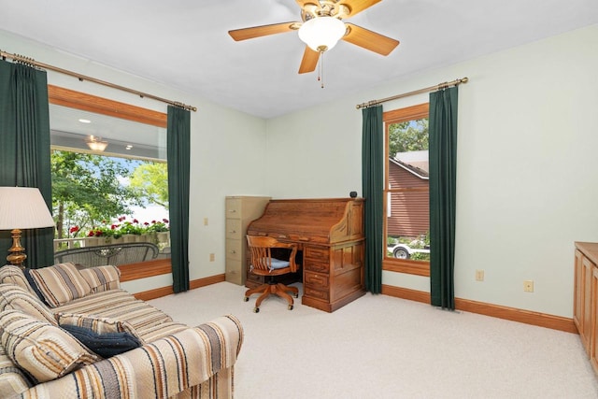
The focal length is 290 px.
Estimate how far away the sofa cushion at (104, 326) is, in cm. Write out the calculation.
Opposite edges: (55, 315), (138, 334)
True size ≈ 36.1 cm
Apparent size = √((138 − 55)² + (334 − 315)²) = 85 px
Distance = focal length × true size ÷ apparent size = 290 × 36.1 ÷ 85 = 123.2 cm
